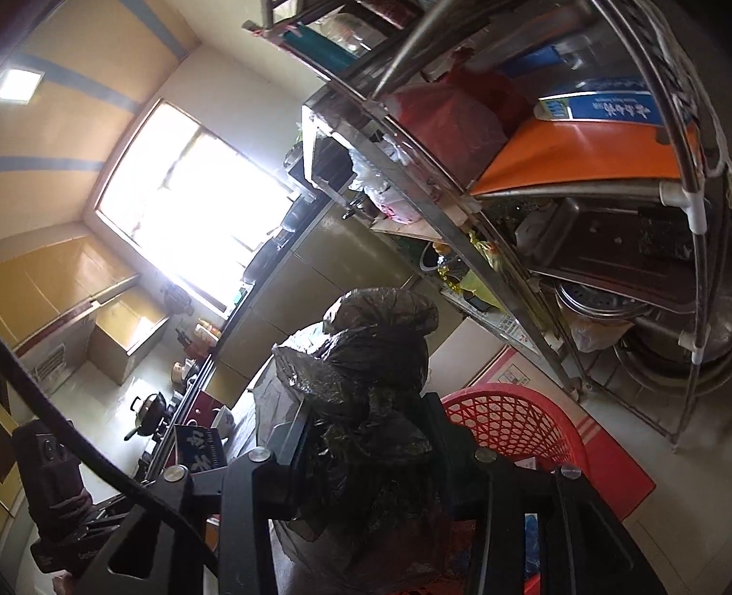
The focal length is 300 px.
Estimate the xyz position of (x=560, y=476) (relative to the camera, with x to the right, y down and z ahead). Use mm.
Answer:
(54, 48, 56)

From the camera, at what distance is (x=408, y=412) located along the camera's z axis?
0.102m

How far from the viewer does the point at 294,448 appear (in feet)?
0.256

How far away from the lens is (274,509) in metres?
0.060

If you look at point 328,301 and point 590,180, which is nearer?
point 590,180

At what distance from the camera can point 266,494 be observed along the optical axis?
62 mm

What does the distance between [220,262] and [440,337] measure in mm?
1812

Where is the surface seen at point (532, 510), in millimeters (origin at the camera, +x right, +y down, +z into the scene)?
(47, 58, 56)

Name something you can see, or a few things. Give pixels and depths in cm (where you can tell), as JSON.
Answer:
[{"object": "crumpled black bag", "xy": [372, 367], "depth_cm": 11.0}, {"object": "metal rack", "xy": [696, 210]}]

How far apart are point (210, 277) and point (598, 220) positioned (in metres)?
2.469

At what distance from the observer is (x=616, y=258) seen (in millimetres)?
297

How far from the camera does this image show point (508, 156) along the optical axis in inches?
12.84

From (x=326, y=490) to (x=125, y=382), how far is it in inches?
89.09

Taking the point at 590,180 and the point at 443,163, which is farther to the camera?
the point at 443,163

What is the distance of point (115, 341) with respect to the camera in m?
1.353

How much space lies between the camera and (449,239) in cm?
44.7

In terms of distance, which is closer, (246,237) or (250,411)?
(250,411)

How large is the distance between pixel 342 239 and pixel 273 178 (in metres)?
0.942
